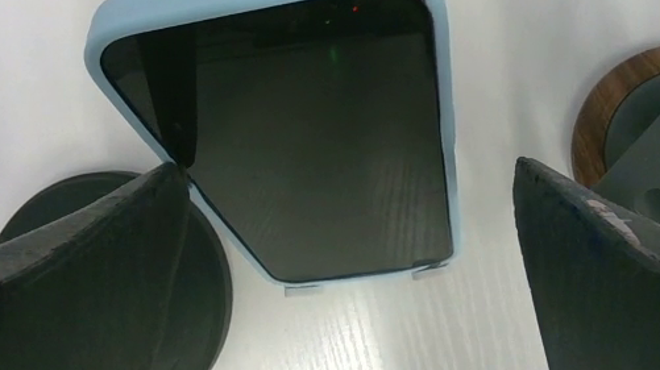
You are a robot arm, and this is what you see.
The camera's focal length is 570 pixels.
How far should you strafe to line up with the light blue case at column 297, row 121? left by 1.3 centimeters
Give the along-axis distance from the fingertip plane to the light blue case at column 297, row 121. 0.5 centimeters
